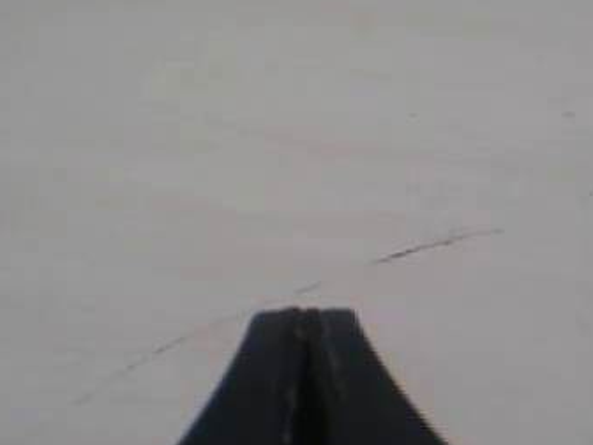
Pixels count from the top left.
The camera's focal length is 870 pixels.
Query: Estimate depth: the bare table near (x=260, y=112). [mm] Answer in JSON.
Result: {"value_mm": 469}
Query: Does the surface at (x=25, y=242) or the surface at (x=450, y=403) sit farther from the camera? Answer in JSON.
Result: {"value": "surface at (x=25, y=242)"}
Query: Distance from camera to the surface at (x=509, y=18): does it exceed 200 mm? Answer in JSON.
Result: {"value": true}
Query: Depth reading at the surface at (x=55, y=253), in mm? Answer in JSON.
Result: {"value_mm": 382}
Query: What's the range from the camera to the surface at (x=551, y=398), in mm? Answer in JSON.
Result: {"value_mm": 336}
